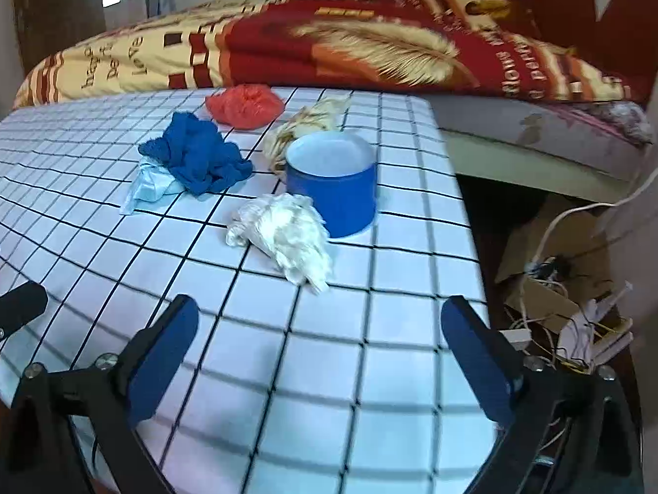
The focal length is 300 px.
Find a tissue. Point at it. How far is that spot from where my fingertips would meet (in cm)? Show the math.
Where the fingertips would meet: at (320, 295), depth ≈ 12.9 cm
Tissue: at (284, 235), depth ≈ 18.9 cm
Forward = object depth − fingertip depth = 18.9 − 12.9 = 6.0 cm
Right of the fingertips ≈ -2.3 cm
Down from the fingertips ≈ -2.2 cm
Distance = √(forward² + right² + down²) = √(6.0² + (-2.3)² + (-2.2)²) = 6.8 cm
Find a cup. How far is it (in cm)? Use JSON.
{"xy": [331, 183], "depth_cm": 20.1}
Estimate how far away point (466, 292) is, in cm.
18.8
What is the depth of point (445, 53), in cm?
44.5
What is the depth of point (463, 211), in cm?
25.3
